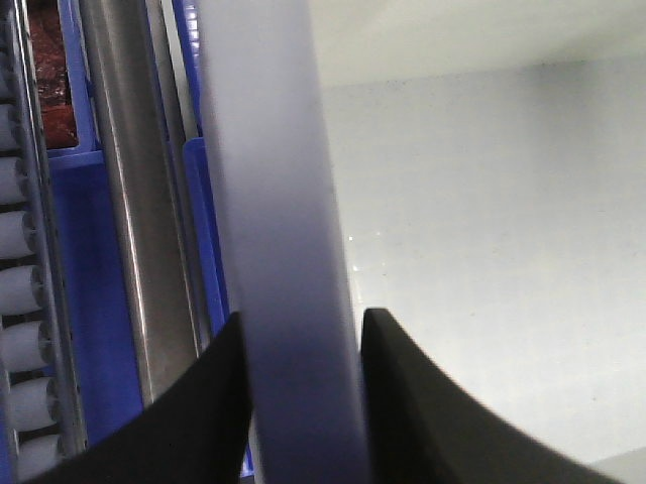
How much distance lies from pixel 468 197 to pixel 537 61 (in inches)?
3.61

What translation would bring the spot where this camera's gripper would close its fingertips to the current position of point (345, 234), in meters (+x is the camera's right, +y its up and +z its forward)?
(0.021, 0.020, 0.186)

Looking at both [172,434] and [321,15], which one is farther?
[321,15]

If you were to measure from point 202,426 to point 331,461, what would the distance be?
24 millimetres

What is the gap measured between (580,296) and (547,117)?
0.371ft

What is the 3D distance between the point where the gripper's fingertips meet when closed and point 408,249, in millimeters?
179

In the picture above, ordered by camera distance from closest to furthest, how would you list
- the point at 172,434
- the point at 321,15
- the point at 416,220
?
the point at 172,434, the point at 321,15, the point at 416,220

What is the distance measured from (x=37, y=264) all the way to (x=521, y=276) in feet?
0.92

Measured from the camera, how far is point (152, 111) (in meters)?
0.33

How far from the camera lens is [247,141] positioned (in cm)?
8.2

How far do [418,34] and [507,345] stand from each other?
18.6 centimetres

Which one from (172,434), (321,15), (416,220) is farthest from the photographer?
(416,220)

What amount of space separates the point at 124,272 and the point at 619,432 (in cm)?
32.6

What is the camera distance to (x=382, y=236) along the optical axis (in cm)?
29.3

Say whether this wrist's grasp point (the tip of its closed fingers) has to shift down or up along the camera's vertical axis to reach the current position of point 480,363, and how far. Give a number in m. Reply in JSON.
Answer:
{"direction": "down", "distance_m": 0.056}

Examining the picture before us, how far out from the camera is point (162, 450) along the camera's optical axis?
65 millimetres

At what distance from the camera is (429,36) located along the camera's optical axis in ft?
0.79

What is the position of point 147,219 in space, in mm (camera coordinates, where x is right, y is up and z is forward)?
(-103, 0, 315)

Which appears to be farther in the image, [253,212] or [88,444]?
[88,444]

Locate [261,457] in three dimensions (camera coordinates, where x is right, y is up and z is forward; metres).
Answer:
(-0.008, -0.039, 0.083)

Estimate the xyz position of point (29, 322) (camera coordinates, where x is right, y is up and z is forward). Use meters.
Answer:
(-0.160, -0.059, 0.286)

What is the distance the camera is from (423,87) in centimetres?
30.3

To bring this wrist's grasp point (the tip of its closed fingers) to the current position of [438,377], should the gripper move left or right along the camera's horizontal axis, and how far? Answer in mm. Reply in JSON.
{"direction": "right", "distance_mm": 22}

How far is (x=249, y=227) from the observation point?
0.08 metres

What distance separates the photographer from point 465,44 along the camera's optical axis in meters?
0.26

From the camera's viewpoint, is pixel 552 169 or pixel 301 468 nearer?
pixel 301 468

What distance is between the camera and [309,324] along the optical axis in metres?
0.08
